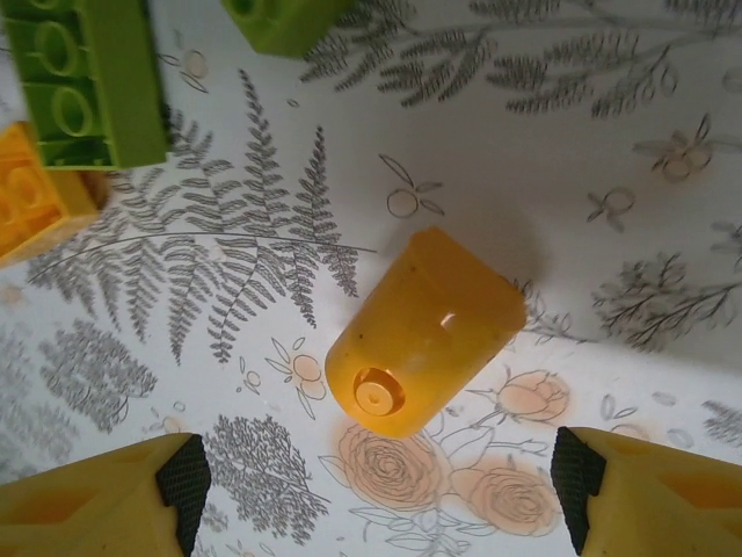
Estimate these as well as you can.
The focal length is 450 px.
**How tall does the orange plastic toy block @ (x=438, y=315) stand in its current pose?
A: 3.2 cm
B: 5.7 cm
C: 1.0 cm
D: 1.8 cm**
A

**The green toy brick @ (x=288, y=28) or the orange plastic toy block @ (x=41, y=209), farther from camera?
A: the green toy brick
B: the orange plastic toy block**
B

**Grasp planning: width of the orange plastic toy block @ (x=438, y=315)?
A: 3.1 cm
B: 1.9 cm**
A

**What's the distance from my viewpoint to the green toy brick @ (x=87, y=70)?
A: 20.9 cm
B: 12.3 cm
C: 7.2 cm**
B

